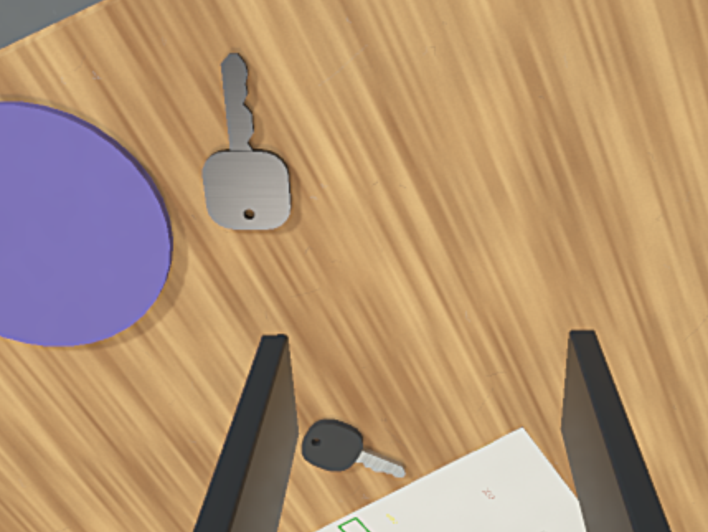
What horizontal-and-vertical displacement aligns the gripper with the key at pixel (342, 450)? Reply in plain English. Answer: 1.3 in to the left and 5.2 in down.
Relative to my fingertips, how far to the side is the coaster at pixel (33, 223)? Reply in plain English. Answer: Something like 5.1 in to the left.
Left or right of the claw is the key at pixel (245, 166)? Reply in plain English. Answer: Left, I think.
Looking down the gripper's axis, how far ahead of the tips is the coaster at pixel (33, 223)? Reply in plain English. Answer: 4.8 in along the approach axis.
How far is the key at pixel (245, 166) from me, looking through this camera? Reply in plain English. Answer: About 9.1 in from the camera.
